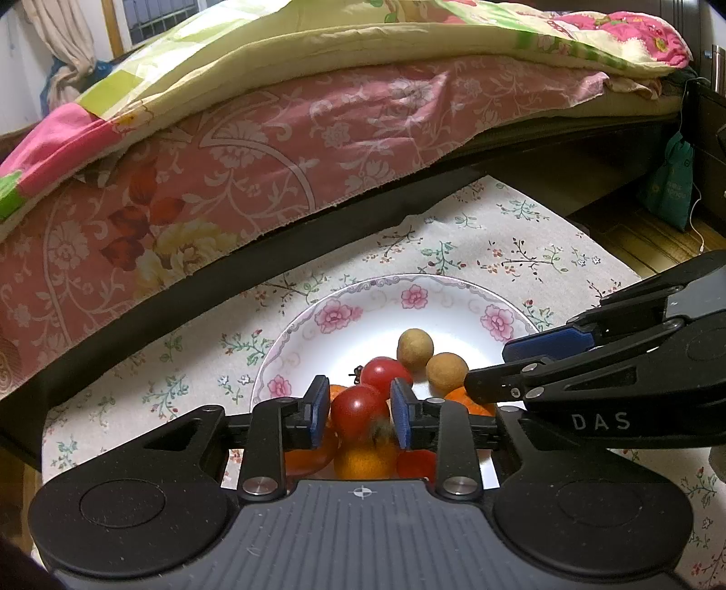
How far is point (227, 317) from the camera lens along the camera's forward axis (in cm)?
27.6

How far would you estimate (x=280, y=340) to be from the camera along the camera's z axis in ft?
0.712

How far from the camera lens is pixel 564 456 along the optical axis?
0.063 metres

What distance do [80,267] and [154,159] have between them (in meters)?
0.106

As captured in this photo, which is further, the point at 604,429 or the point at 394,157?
the point at 394,157

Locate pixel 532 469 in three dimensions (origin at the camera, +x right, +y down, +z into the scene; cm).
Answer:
(3.7, 3.6, 6.1)

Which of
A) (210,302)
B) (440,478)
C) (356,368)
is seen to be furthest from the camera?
(210,302)

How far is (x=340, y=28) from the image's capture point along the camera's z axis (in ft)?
0.718

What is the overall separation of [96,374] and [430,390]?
0.989ft

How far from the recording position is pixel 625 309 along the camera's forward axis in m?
0.124

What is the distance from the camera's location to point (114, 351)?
25.0 cm

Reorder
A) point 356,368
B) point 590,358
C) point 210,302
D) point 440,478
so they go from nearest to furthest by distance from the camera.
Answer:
point 440,478, point 590,358, point 356,368, point 210,302

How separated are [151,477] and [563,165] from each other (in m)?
0.572

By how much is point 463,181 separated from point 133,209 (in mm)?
316

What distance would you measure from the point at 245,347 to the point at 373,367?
0.117 m

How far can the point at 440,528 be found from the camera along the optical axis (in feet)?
0.162

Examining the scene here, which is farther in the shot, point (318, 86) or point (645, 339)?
point (318, 86)

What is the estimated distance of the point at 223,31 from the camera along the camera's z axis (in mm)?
202

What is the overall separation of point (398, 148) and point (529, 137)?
0.217 meters

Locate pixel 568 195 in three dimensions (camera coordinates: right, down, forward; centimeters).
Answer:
(34.7, -18.6, 47.0)

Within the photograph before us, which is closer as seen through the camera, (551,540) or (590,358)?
(551,540)

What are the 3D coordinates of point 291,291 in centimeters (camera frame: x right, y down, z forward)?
(-6.0, -1.3, 28.8)

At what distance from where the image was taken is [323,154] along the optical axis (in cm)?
25.8
